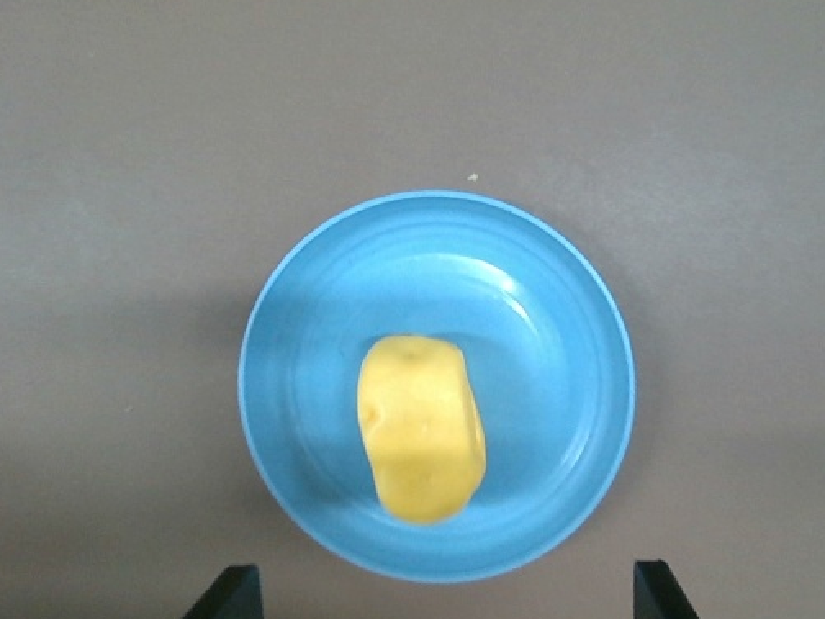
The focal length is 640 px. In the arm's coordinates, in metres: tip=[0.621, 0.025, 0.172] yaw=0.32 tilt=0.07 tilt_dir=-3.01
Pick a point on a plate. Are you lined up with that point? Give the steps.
Plate: pixel (586, 326)
Spot straight below the gripper: (484, 438)
Gap right in the image ≈ 0.051 m
Gap up in the image ≈ 0.052 m
Image right, in the arm's axes = (cos(yaw), sin(yaw)) = (cos(0.32), sin(0.32)) = (0.949, 0.315)
Image up, in the arm's axes = (-sin(yaw), cos(yaw)) = (-0.315, 0.949)
Move = gap right × image right + gap up × image up = 0.051 × (0.949, 0.315) + 0.052 × (-0.315, 0.949) = (0.032, 0.065) m
Goal = tip + move = (0.621, 0.025) + (0.032, 0.065) = (0.653, 0.090) m
Distance to move = √(0.032² + 0.065²) = 0.072 m
Lined up (within 0.02 m)? 0.072 ≥ 0.02, so no
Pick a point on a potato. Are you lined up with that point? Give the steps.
Potato: pixel (421, 429)
Spot straight below the gripper: (484, 438)
Gap right in the image ≈ -0.027 m
Gap up in the image ≈ 0.008 m
Image right, in the arm's axes = (cos(yaw), sin(yaw)) = (cos(0.32), sin(0.32)) = (0.949, 0.315)
Image up, in the arm's axes = (-sin(yaw), cos(yaw)) = (-0.315, 0.949)
Move = gap right × image right + gap up × image up = -0.027 × (0.949, 0.315) + 0.008 × (-0.315, 0.949) = (-0.028, -0.001) m
Goal = tip + move = (0.621, 0.025) + (-0.028, -0.001) = (0.593, 0.024) m
Distance to move = √((-0.028)² + (-0.001)²) = 0.028 m
Lined up (within 0.02 m)? 0.028 ≥ 0.02, so no
